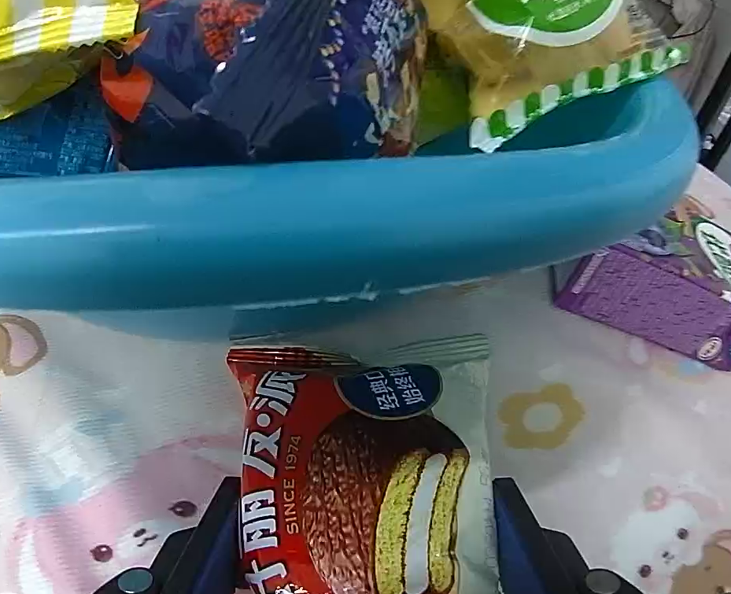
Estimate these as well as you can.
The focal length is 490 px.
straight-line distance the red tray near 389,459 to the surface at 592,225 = no red tray in view
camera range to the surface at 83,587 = 99 mm
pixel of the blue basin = 243,241
